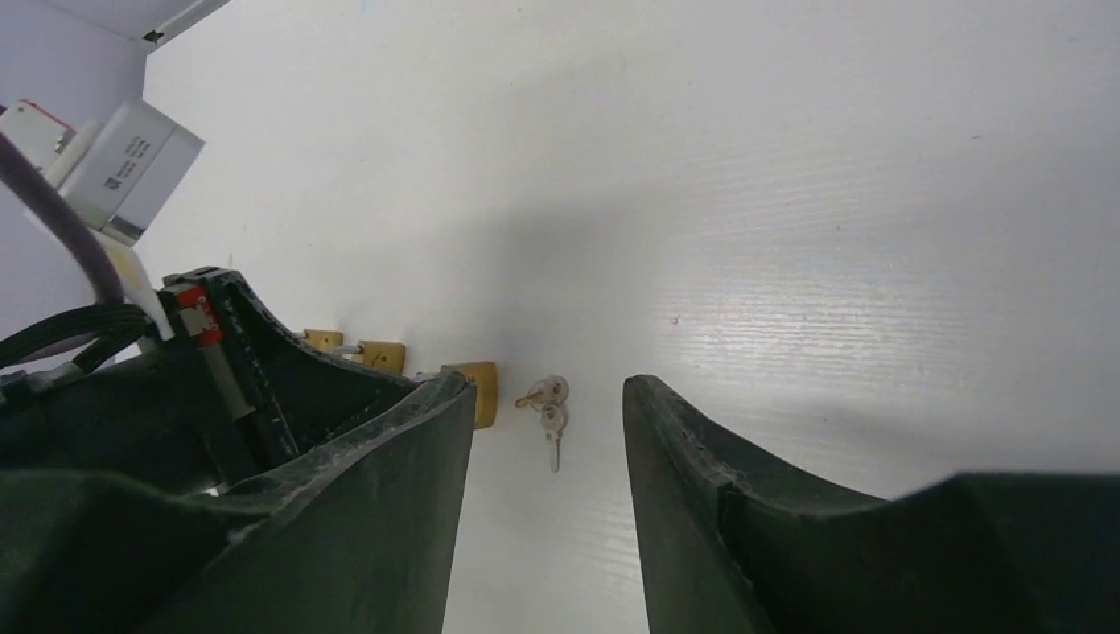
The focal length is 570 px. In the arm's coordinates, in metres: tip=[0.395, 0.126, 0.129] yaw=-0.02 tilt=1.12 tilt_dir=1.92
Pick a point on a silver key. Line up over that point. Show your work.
Silver key: at (554, 412)
Where the gripper would land: (714, 385)
Gap right in the image: about -0.085 m
Gap up in the image: about -0.015 m
Image right, in the arm's axes = (cos(yaw), sin(yaw)) = (cos(-0.02), sin(-0.02)) = (1.000, -0.020)
Image up, in the arm's axes = (-sin(yaw), cos(yaw)) = (0.020, 1.000)
Move = gap right * image right + gap up * image up = -0.085 * (1.000, -0.020) + (-0.015) * (0.020, 1.000) = (-0.085, -0.013) m
Target = tip + move = (0.395, 0.126) + (-0.085, -0.013) = (0.310, 0.113) m
Distance to move = sqrt((-0.085)^2 + (-0.013)^2) = 0.086 m
Lined up already (within 0.02 m)? 0.086 >= 0.02, so no
